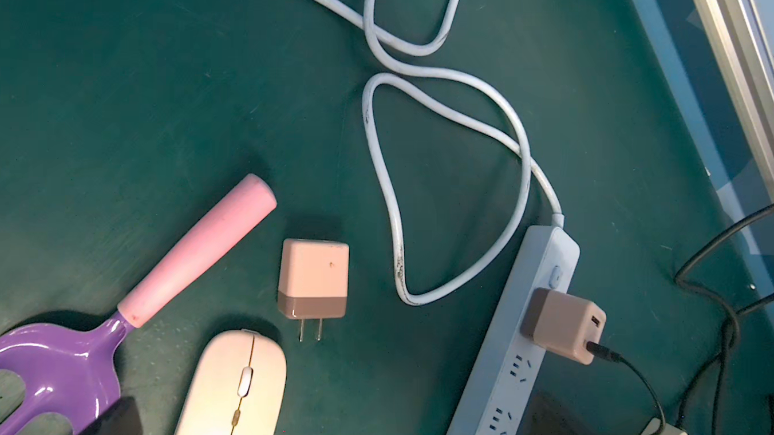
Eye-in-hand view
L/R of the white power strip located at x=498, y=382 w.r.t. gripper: right
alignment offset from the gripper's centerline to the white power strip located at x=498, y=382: 0.127 m to the right, then 0.172 m down
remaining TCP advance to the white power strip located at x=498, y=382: 0.137 m
